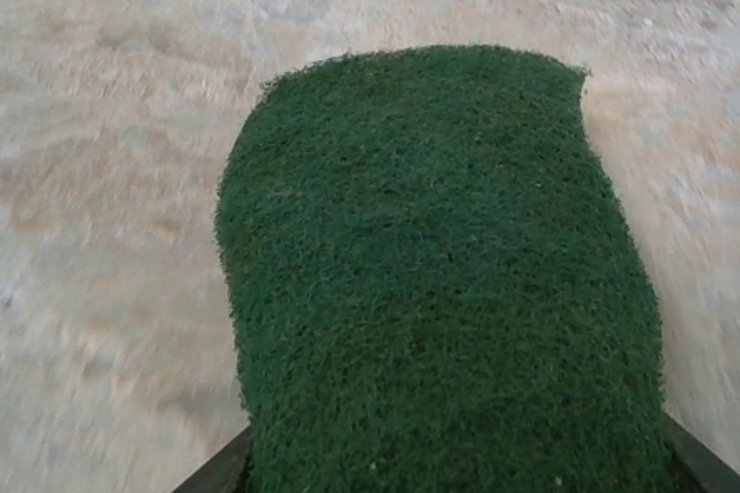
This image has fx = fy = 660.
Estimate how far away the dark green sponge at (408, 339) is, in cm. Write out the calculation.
Real size ≈ 5.9 cm
Opposite edges: (239, 357), (656, 315)
Apparent size = √((656 - 239)² + (357 - 315)²) = 419 px
Depth = focal length · real size / apparent size = 660 · 5.9 / 419 = 9.3 cm
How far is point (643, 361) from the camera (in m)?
0.088
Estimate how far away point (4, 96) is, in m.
0.178
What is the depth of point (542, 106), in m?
0.124
